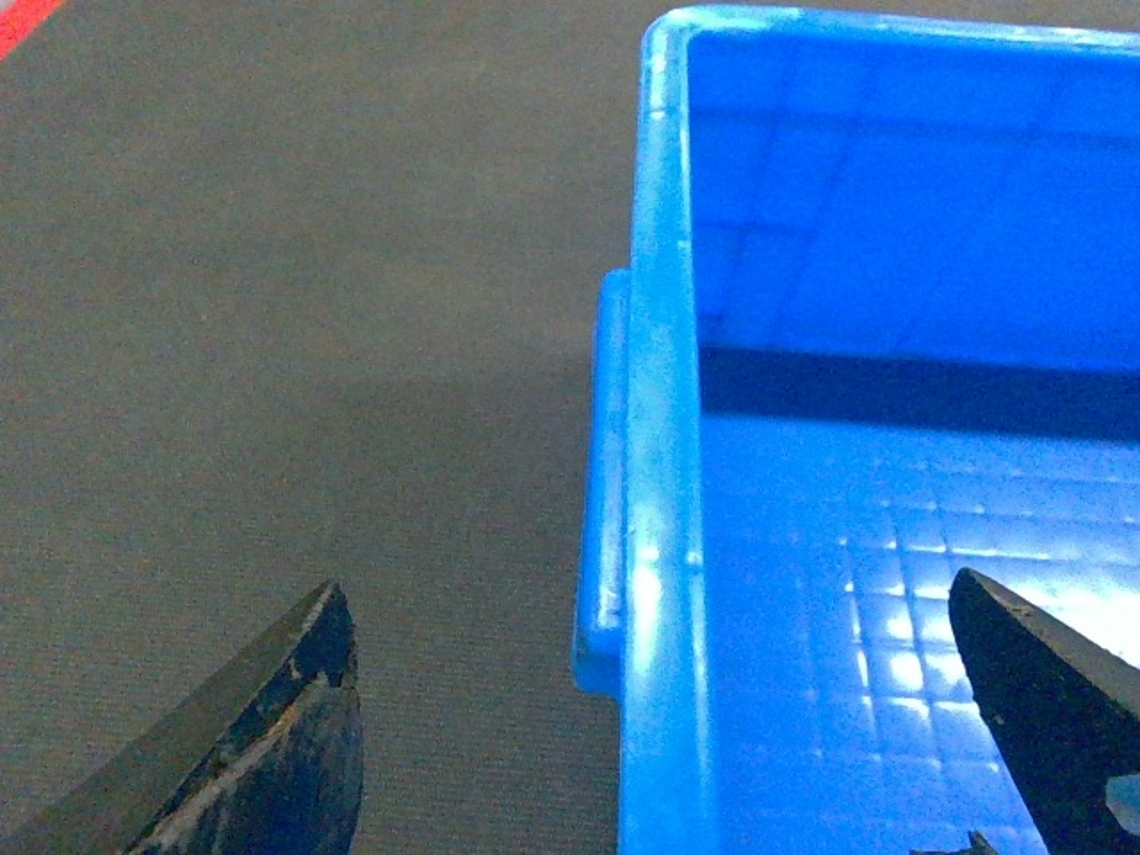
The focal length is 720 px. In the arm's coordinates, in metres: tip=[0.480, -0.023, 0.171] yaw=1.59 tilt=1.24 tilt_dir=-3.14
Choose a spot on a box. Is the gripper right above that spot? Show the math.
Box: at (893, 355)
Spot straight below the gripper: (637, 671)
Offset right in the picture ~ 0.155 m
Offset up in the picture ~ 0.223 m
Picture right, in the arm's axes = (cos(yaw), sin(yaw)) = (cos(1.59), sin(1.59)) = (-0.019, 1.000)
Picture up, in the arm's axes = (-sin(yaw), cos(yaw)) = (-1.000, -0.019)
Move = offset right * picture right + offset up * picture up = 0.155 * (-0.019, 1.000) + 0.223 * (-1.000, -0.019) = (-0.226, 0.151) m
Target = tip + move = (0.480, -0.023) + (-0.226, 0.151) = (0.254, 0.128) m
Distance to move = sqrt((-0.226)**2 + 0.151**2) = 0.272 m
Lined up (within 0.02 m)? 0.272 >= 0.02, so no
